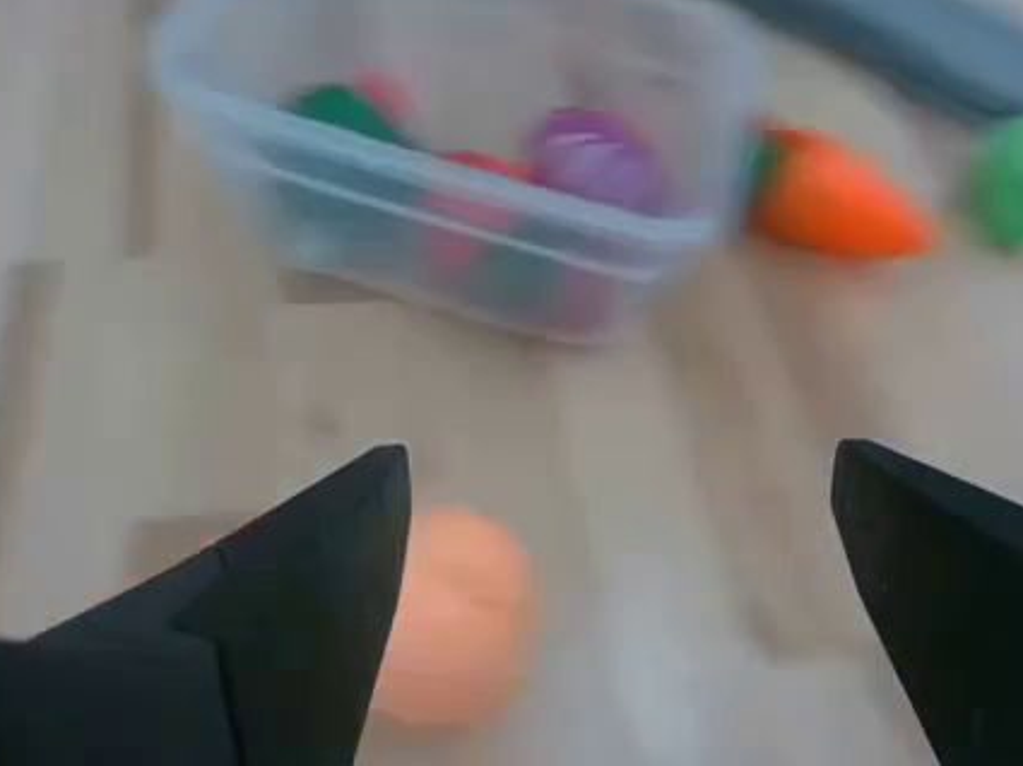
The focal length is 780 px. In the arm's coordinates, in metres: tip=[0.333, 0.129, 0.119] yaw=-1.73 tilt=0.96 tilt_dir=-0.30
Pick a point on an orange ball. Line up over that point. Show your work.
Orange ball: at (458, 646)
Where the gripper would land: (511, 637)
Gap right in the picture ≈ -0.014 m
Gap up in the picture ≈ -0.004 m
Picture right, in the arm's axes = (cos(yaw), sin(yaw)) = (cos(-1.73), sin(-1.73)) = (-0.159, -0.987)
Picture up, in the arm's axes = (-sin(yaw), cos(yaw)) = (0.987, -0.159)
Move = gap right × picture right + gap up × picture up = -0.014 × (-0.159, -0.987) + (-0.004) × (0.987, -0.159) = (-0.002, 0.014) m
New position = tip + move = (0.333, 0.129) + (-0.002, 0.014) = (0.331, 0.143) m
Distance to move = √((-0.002)² + 0.014²) = 0.014 m
Lined up before moving (within 0.02 m)? 0.014 < 0.02, so yes
